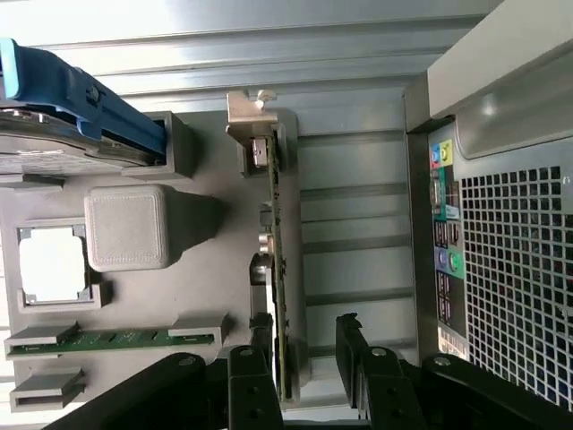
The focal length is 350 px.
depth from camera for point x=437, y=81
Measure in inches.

Somewhere near 7.7 in.

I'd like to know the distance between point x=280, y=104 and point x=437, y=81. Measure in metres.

Close to 0.110 m.

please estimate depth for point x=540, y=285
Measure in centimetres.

Its depth is about 14.8 cm.

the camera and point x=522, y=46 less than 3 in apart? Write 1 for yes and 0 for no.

0

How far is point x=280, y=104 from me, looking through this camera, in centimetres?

Estimated at 26.0 cm.

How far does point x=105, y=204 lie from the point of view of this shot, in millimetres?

116 mm.

